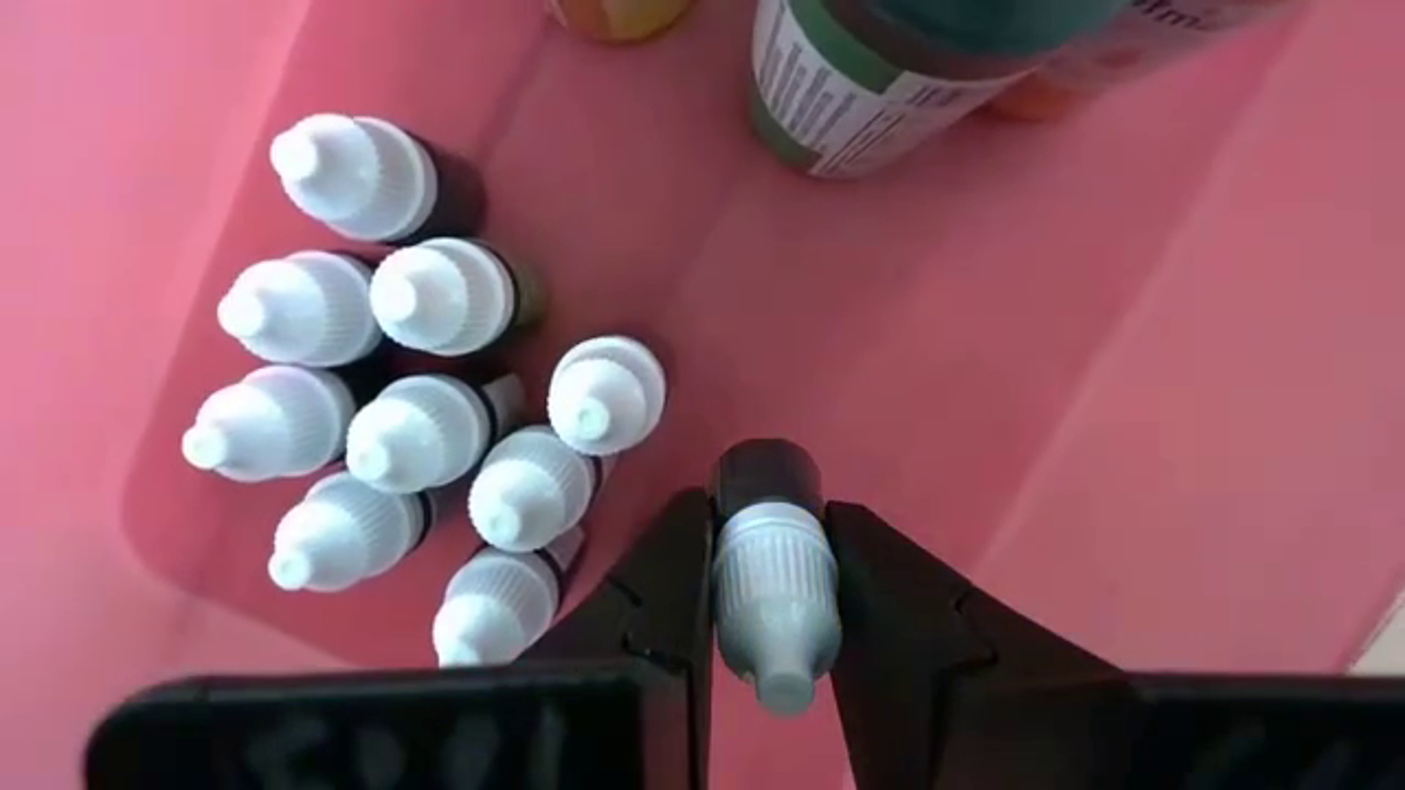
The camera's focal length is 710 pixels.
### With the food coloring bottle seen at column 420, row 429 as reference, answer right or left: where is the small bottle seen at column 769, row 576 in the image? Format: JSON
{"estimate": "right"}

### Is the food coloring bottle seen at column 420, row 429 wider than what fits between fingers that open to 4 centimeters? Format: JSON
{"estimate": false}

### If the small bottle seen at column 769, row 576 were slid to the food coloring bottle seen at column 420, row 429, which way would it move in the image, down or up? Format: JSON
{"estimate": "up"}

